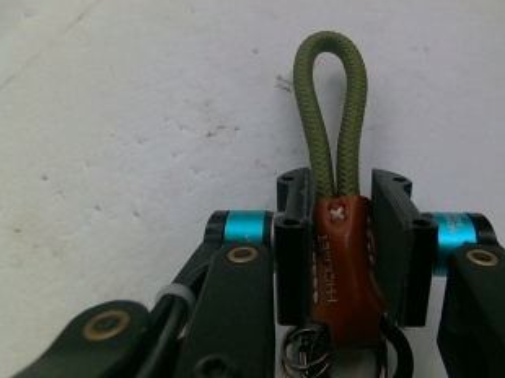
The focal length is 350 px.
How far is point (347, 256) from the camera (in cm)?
8.8
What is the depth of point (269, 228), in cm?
8.4
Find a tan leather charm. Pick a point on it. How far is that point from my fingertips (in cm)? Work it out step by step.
Where the fingertips would meet: at (336, 205), depth ≈ 11.4 cm
Tan leather charm: at (347, 308), depth ≈ 8.5 cm
Ahead = object depth − fingertip depth = 8.5 − 11.4 = -2.9 cm
Right of the fingertips ≈ 0.0 cm
Down from the fingertips ≈ 2.3 cm
Distance = √(ahead² + right² + down²) = √((-2.9)² + 0.0² + 2.3²) = 3.7 cm
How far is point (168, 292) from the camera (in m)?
0.07
